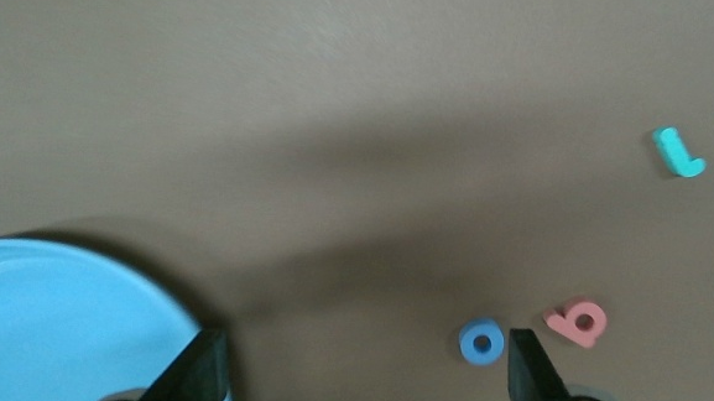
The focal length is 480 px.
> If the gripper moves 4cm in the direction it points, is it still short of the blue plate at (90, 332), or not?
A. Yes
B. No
A.
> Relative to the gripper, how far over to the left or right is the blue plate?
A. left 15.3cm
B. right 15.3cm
A.
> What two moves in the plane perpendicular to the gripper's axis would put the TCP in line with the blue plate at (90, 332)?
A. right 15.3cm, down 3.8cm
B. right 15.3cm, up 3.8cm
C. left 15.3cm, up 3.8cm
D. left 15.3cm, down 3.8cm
D.
